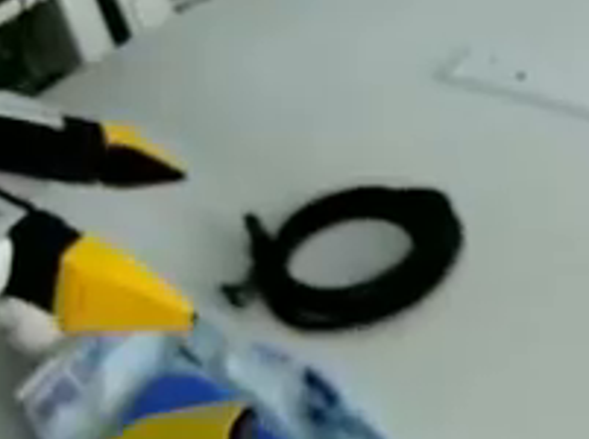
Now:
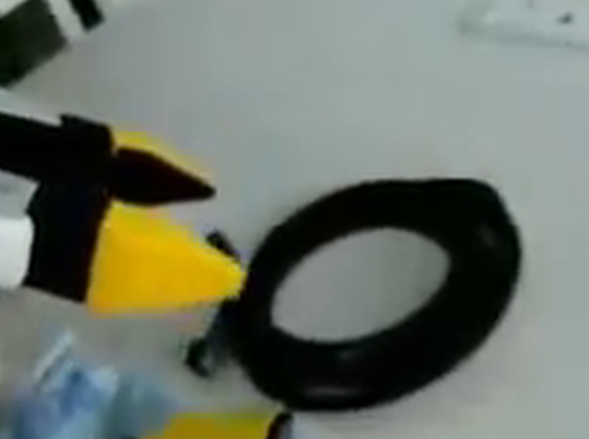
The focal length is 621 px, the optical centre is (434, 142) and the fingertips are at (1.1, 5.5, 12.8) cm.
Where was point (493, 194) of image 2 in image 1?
[447, 200]
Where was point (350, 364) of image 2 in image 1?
[340, 303]
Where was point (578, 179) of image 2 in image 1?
[511, 195]
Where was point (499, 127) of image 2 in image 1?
[460, 155]
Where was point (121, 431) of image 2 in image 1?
[178, 344]
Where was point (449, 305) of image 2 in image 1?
[411, 267]
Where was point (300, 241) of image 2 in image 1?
[310, 222]
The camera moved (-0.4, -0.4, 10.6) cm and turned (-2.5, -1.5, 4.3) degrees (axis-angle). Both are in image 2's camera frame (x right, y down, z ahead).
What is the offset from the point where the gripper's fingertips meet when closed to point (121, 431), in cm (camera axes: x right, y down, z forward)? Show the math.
In image 1: (178, 344)
Lens distortion: too large to triangulate
Depth ≈ 17.9 cm
Right of the camera ≈ -10.9 cm
Down from the camera ≈ 10.1 cm
From the fingertips = (right, down, depth) − fingertips = (-10.9, 10.1, 17.9) − (1.1, 5.5, 12.8) = (-12.0, 4.6, 5.1) cm
If I closed now, would that point be between the fingertips? no
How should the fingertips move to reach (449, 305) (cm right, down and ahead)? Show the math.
In image 1: (411, 267)
Lens distortion: small
Without the rotation = (411, 267) rotated by (2.5, 1.5, -4.3) degrees = (436, 240)
Parallax in y = 240 − 305 = -65 px
Pixels from centre = 240 − 142 = 98 px
Depth = (focal length × move down − pixels from centre × move ahead) ÷ parallax = (621 × (-0.4) − 98 × 10.6) ÷ (-65) = (-248.4 − 1038.8) ÷ (-65) = -1287.2 ÷ (-65) = 19.8 cm
Right of the camera ≈ 0.5 cm
Down from the camera ≈ 5.4 cm
From the fingertips = (right, down, depth) − fingertips = (0.5, 5.4, 19.8) − (1.1, 5.5, 12.8) = (-0.6, -0.1, 7.0) cm
If I closed now, would that point be between the fingertips? no
